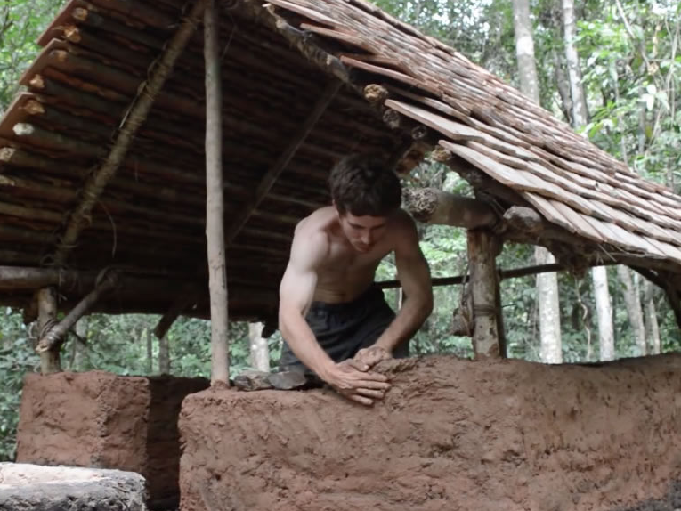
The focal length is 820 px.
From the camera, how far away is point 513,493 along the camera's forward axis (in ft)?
10.1

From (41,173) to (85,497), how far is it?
314 cm

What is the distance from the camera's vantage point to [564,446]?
345cm

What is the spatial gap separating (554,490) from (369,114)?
298 centimetres

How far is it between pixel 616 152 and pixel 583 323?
11.5ft

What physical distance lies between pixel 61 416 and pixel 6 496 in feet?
9.45

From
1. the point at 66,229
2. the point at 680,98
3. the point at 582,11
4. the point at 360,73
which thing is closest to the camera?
the point at 360,73

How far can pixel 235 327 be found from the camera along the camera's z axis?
1327 centimetres

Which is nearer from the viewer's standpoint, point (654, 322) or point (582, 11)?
point (654, 322)

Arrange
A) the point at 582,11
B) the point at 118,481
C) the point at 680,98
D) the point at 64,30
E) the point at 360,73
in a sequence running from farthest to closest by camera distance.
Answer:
1. the point at 582,11
2. the point at 680,98
3. the point at 64,30
4. the point at 360,73
5. the point at 118,481

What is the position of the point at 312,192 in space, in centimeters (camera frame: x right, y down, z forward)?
(-21, -46, 608)

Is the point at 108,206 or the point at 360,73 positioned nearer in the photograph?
the point at 360,73

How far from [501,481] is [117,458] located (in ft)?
8.09

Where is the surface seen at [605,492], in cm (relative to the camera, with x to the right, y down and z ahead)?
(119, 107, 373)

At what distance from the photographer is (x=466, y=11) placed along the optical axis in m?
14.3

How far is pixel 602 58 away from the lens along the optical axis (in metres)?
10.2

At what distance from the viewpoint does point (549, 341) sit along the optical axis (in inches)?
401

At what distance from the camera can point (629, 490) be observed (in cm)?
396

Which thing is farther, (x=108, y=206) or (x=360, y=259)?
(x=108, y=206)

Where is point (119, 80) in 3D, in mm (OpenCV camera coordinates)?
(-1224, -969, 4498)

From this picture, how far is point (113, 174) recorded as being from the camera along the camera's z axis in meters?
4.89

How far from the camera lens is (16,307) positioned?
5.43 meters

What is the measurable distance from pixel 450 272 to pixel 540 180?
9.25m
